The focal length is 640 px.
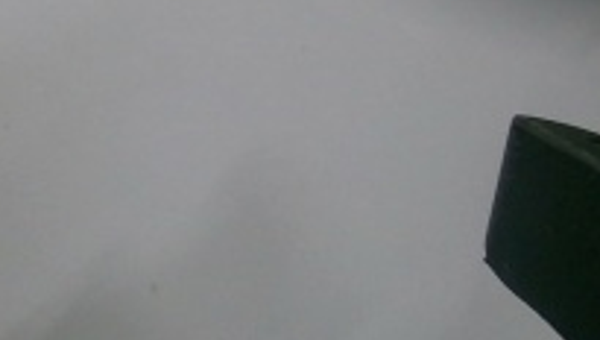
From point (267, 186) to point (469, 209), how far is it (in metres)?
0.057

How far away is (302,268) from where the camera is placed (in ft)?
0.510

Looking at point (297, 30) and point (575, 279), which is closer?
point (575, 279)

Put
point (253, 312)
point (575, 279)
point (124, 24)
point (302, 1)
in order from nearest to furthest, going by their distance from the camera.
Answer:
1. point (575, 279)
2. point (253, 312)
3. point (124, 24)
4. point (302, 1)

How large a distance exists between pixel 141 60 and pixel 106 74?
12 millimetres

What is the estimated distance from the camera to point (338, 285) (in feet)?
0.513

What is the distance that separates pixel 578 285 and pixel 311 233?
0.255 feet

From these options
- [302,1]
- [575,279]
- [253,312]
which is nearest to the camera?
[575,279]

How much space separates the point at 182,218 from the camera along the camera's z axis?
151 mm

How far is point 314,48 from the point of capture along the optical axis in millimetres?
199

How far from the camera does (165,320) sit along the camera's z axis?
13.6 cm

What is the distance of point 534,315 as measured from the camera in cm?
17.1

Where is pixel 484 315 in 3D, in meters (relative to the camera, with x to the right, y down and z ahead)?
(0.043, 0.035, 0.166)

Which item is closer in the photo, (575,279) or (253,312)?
(575,279)

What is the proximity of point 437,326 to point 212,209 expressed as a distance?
0.196 feet

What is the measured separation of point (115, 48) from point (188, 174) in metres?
0.045

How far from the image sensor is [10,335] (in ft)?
0.400

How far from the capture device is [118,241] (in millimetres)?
142

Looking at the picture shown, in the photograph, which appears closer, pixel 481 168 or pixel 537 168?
pixel 537 168

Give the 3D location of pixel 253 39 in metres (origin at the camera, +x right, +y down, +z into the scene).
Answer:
(-0.015, -0.040, 0.193)

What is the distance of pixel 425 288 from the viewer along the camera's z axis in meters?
0.164

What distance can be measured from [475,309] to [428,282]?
0.041 feet

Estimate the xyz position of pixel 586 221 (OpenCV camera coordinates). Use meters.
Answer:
(0.036, 0.006, 0.090)
